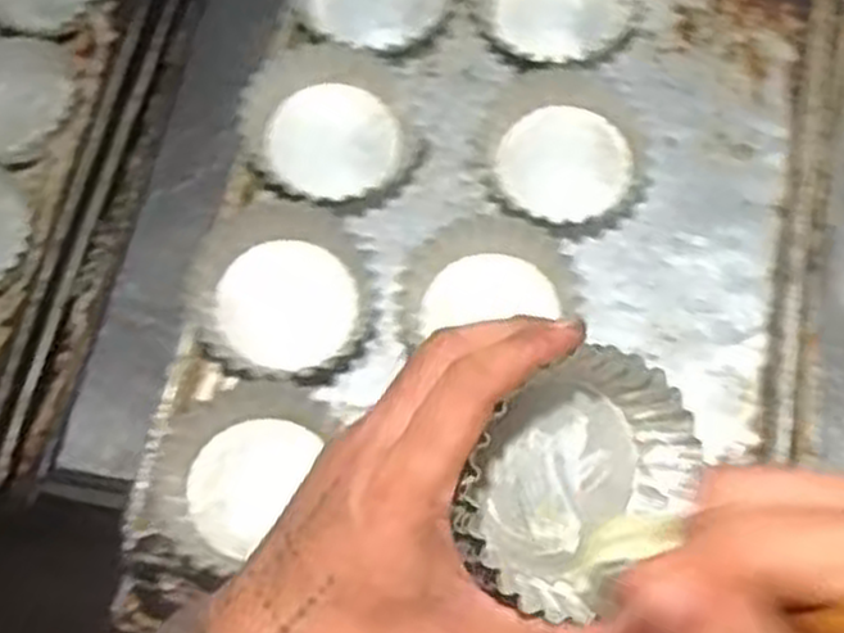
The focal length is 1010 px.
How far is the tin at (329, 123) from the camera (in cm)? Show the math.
Edges: (240, 128), (417, 129)
Physical size ≈ 10.4 cm
Apparent size = √((417 − 240)² + (129 − 128)²) = 177 px
Distance = focal length × physical size ÷ apparent size = 1010 × 10.4 ÷ 177 = 59.3 cm
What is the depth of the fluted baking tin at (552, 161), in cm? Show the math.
Edges: (480, 152), (644, 152)
Physical size ≈ 9.7 cm
Apparent size = 644 − 480 = 164 px
Distance = focal length × physical size ÷ apparent size = 1010 × 9.7 ÷ 164 = 59.7 cm
